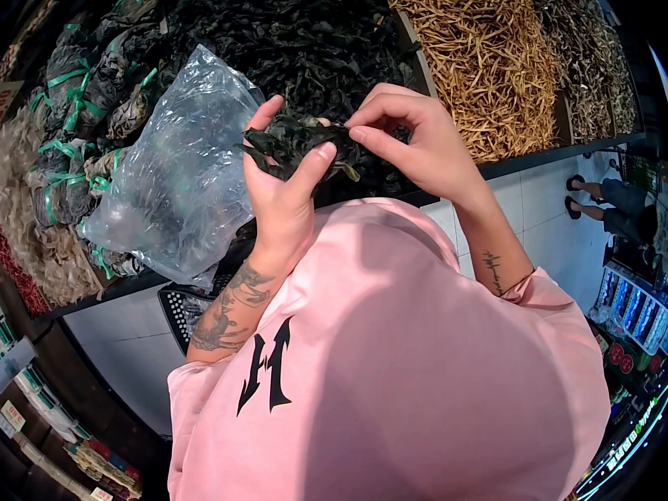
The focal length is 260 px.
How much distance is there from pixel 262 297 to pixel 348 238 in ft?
0.378

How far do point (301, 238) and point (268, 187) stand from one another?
0.189ft

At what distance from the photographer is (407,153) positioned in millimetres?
185

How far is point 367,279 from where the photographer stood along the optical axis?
0.778ft

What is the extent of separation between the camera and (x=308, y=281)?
0.264 metres

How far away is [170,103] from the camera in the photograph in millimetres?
212

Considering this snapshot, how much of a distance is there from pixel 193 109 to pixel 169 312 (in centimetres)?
99.3

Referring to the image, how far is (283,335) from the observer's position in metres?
0.210

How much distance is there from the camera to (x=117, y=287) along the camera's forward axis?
0.446 meters

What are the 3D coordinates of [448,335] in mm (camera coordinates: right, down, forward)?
(83, 61, 164)

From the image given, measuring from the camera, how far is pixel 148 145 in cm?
23.1

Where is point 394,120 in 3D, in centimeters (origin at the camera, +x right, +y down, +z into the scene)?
(6.5, -13.2, 23.4)

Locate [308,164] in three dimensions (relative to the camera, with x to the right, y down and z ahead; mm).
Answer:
(-19, -69, 195)

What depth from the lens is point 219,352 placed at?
11.56 inches

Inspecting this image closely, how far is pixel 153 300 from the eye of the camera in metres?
1.498

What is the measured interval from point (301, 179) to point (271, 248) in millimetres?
72

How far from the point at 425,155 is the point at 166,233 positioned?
1.280 feet

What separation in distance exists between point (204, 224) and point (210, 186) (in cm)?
5.4
